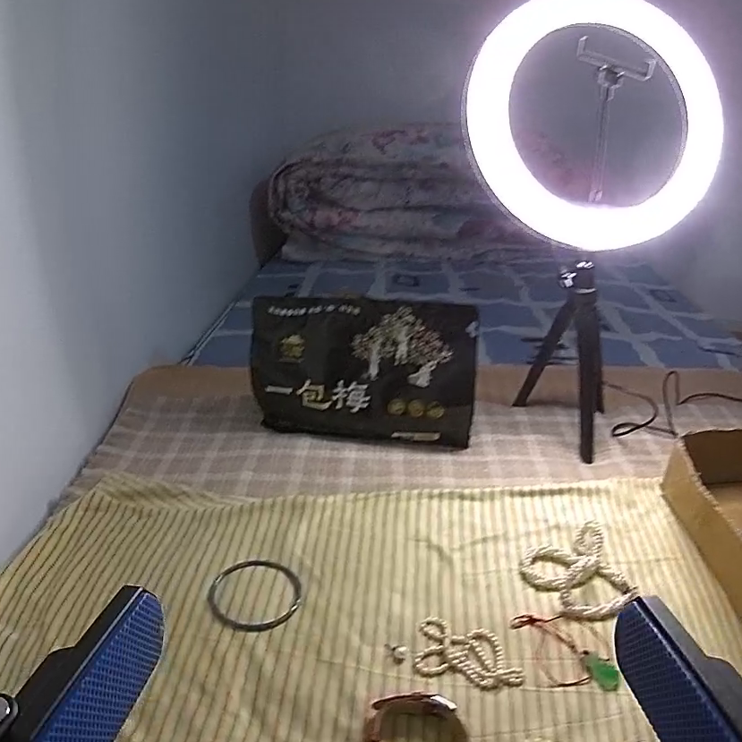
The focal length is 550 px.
the black bag at <358, 368> physical width: 141 mm.
the green pendant at <601, 676> depth value: 328 mm.
the black bag at <358, 368> max extent: 233 mm.
depth of the black bag at <358, 368>: 553 mm.
the green pendant at <601, 676> to the black bag at <358, 368> dist: 366 mm.
